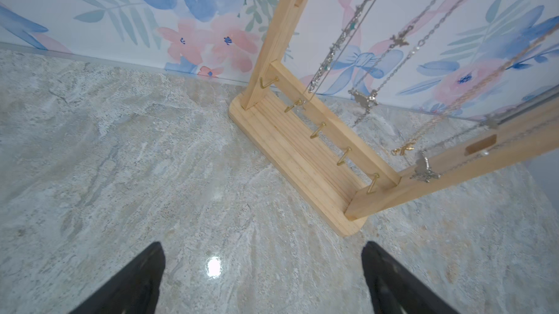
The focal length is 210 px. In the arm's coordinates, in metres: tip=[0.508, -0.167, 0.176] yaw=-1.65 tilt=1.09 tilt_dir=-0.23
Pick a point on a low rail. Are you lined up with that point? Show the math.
Low rail: at (331, 118)
Going straight down, the gripper lands at: (224, 268)
Offset right in the image: about 0.099 m
Offset up in the image: about 0.137 m
Image right, in the arm's axes = (cos(yaw), sin(yaw)) = (cos(-1.65), sin(-1.65)) = (-0.079, -0.997)
Image up, in the arm's axes = (-sin(yaw), cos(yaw)) = (0.997, -0.079)
Move = offset right * image right + offset up * image up = 0.099 * (-0.079, -0.997) + 0.137 * (0.997, -0.079) = (0.129, -0.110) m
Goal = tip + move = (0.508, -0.167) + (0.129, -0.110) = (0.637, -0.277) m
Length of the move = sqrt(0.129^2 + (-0.110)^2) = 0.170 m
Lined up (within 0.02 m)? 0.170 >= 0.02, so no
